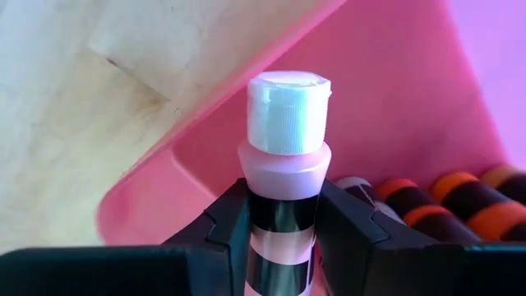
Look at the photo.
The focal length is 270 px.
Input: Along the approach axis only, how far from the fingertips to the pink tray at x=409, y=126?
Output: About 0.061 meters
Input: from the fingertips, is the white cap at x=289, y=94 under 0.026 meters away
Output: No
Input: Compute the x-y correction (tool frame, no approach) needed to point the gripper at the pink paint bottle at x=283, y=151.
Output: Left: 0.003 meters, then up: 0.024 meters
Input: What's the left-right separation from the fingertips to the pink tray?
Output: Right: 0.080 meters
